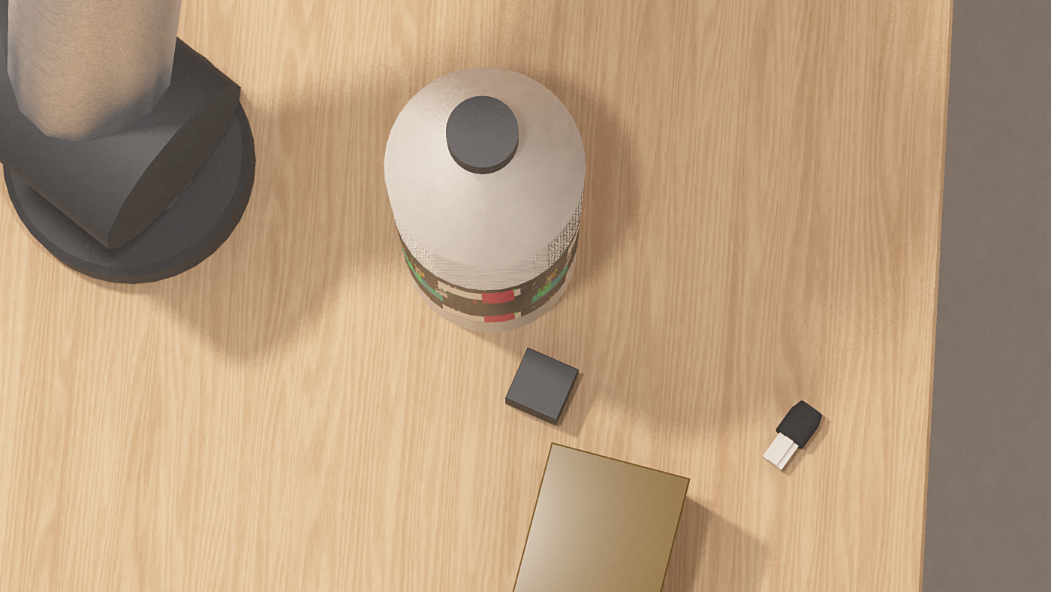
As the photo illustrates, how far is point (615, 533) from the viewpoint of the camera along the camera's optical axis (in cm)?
145.3

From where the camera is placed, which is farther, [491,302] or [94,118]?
[491,302]

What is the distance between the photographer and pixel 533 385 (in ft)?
5.018

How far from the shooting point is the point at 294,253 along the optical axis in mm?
1567

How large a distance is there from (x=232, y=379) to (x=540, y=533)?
0.201 meters

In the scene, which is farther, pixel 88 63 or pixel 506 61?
pixel 506 61

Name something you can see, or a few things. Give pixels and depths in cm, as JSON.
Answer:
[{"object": "plug", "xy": [793, 433], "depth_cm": 154.0}]

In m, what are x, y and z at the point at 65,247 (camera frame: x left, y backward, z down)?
(0.230, -1.532, -0.024)

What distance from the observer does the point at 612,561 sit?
1.451 m

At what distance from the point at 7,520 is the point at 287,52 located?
0.278 meters

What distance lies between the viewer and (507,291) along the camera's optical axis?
4.653ft

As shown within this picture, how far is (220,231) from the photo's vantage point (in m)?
1.537

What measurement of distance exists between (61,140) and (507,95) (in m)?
0.207

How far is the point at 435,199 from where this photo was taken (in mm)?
1306

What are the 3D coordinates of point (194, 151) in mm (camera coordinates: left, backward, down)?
(153, -1415, -67)

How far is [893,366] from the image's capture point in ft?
5.114

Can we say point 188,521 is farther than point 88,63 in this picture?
Yes

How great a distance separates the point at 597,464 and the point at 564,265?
9.6 cm
